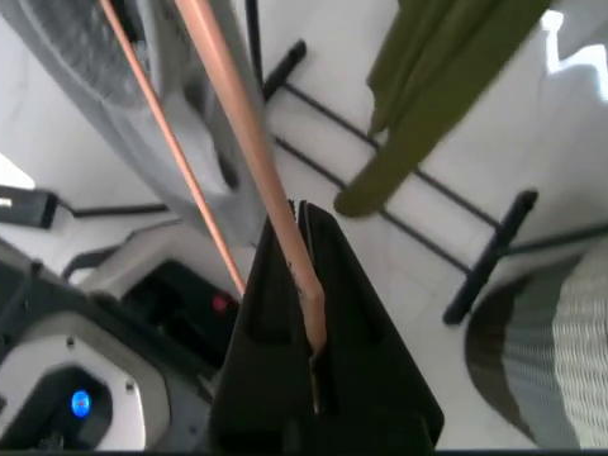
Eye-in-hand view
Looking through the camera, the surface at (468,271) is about 1.051m away.
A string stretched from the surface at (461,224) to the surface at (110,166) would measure 0.921m.
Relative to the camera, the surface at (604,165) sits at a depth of 1.134m.
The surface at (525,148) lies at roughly 1.131m from the camera.
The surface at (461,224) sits 1.078m from the camera.
